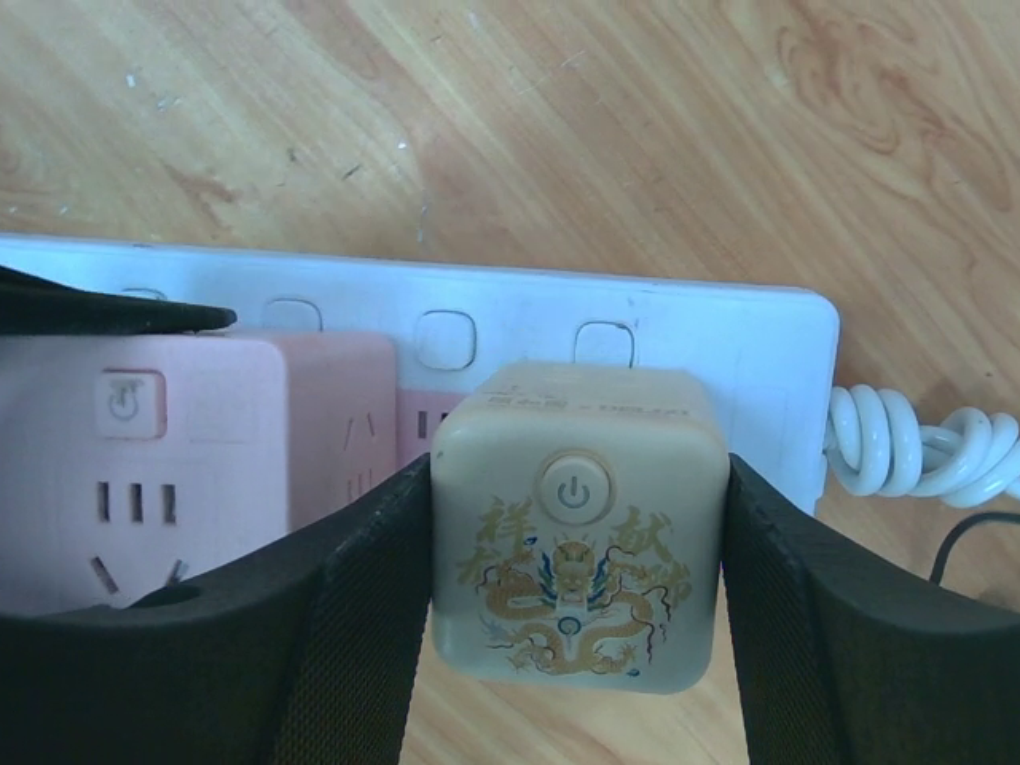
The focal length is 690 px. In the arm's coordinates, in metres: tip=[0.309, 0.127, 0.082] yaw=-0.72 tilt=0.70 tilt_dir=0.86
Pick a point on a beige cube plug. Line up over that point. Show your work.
Beige cube plug: at (577, 453)
Spot straight below the gripper: (580, 468)
Error right in the picture ≈ 0.001 m
Error up in the picture ≈ 0.011 m
Picture right, in the arm's axes = (cos(yaw), sin(yaw)) = (cos(-0.72), sin(-0.72)) = (0.752, -0.659)
Picture up, in the arm's axes = (-sin(yaw), cos(yaw)) = (0.659, 0.752)
Move = error right × picture right + error up × picture up = 0.001 × (0.752, -0.659) + 0.011 × (0.659, 0.752) = (0.008, 0.008) m
Goal = tip + move = (0.309, 0.127) + (0.008, 0.008) = (0.317, 0.135) m
Length of the move = √(0.008² + 0.008²) = 0.011 m
Lined up before the move (within 0.02 m)? 0.011 < 0.02, so yes
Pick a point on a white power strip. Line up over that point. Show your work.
White power strip: at (470, 317)
Spot straight below the gripper: (580, 468)
Error right in the picture ≈ -0.030 m
Error up in the picture ≈ 0.030 m
Picture right, in the arm's axes = (cos(yaw), sin(yaw)) = (cos(-0.72), sin(-0.72)) = (0.752, -0.659)
Picture up, in the arm's axes = (-sin(yaw), cos(yaw)) = (0.659, 0.752)
Move = error right × picture right + error up × picture up = -0.030 × (0.752, -0.659) + 0.030 × (0.659, 0.752) = (-0.003, 0.042) m
Goal = tip + move = (0.309, 0.127) + (-0.003, 0.042) = (0.306, 0.169) m
Length of the move = √((-0.003)² + 0.042²) = 0.042 m
Lined up before the move (within 0.02 m)? 0.042 ≥ 0.02, so no
